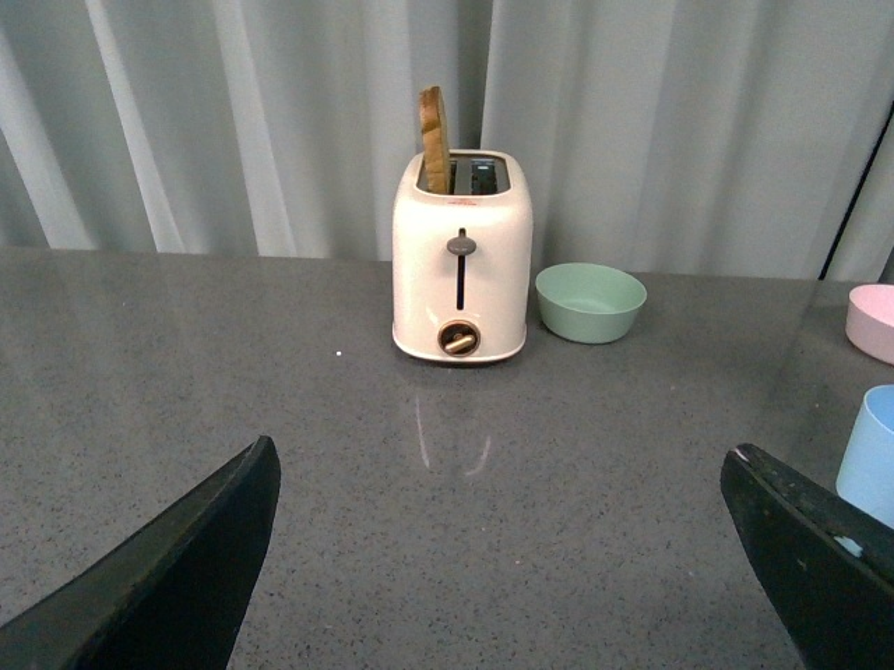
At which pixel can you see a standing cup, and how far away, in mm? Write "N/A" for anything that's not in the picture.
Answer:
[869, 452], 378mm
